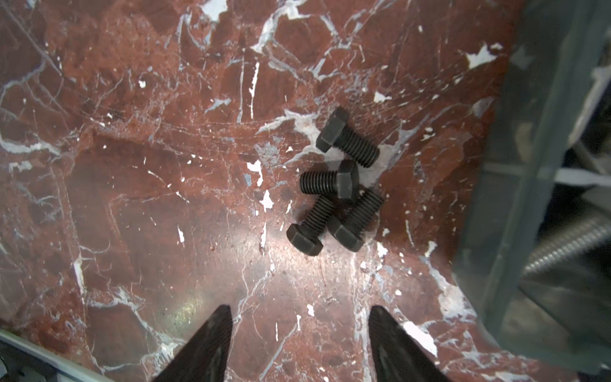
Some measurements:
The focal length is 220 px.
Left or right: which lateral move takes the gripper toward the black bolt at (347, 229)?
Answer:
right
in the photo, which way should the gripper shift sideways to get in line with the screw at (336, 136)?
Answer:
right
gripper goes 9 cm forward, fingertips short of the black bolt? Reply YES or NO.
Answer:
NO
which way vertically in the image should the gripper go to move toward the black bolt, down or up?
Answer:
up
